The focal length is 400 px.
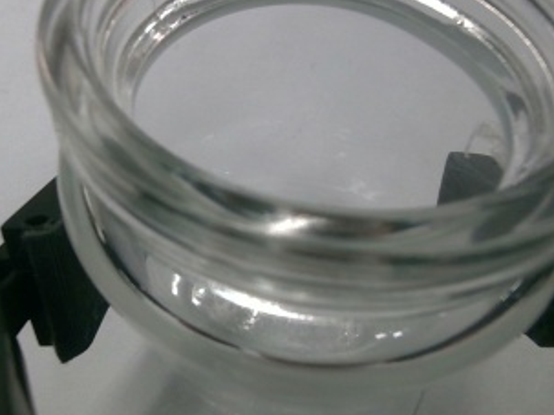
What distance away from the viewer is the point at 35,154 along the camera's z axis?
0.162 m

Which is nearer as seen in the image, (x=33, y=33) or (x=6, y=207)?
(x=6, y=207)

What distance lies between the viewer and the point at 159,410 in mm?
116

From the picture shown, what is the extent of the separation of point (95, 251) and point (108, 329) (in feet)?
0.199

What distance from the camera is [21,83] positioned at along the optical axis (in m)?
0.183

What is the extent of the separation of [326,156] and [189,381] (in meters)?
0.101

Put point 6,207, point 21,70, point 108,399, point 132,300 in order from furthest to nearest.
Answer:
1. point 21,70
2. point 6,207
3. point 108,399
4. point 132,300

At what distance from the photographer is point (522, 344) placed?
0.427 ft

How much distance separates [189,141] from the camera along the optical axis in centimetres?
17.1

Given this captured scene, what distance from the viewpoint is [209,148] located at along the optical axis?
169 mm

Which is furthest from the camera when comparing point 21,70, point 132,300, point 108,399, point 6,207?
point 21,70

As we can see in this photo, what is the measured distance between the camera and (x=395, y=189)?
6.33 inches

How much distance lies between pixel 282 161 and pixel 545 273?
4.17 inches

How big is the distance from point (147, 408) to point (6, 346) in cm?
7.4

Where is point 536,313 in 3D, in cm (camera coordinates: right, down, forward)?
(5.0, 2.1, 7.8)

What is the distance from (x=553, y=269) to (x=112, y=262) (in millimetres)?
86

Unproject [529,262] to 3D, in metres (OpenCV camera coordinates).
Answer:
(0.050, 0.011, 0.080)

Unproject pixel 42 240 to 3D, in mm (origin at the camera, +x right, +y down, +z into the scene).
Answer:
(-43, 6, 71)

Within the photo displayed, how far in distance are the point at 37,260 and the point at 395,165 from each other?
13.6cm

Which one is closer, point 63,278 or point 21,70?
point 63,278

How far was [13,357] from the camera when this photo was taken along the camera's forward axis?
5.4 cm

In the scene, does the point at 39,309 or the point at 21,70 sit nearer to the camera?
the point at 39,309

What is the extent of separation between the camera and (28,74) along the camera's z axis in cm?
18.6
